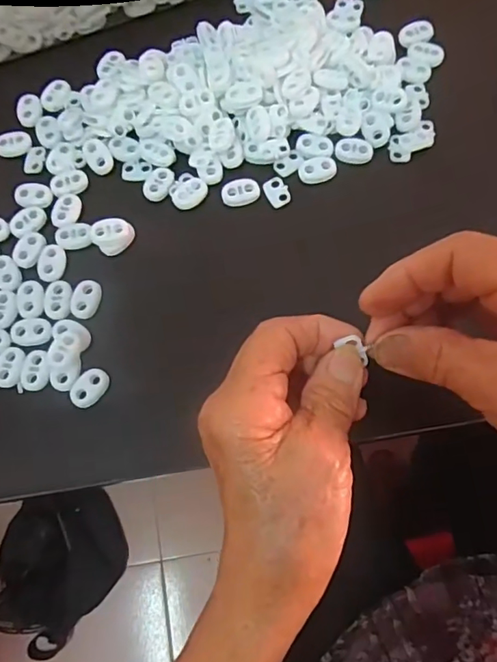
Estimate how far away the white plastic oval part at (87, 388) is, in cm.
27.6
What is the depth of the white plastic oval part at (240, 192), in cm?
30.6
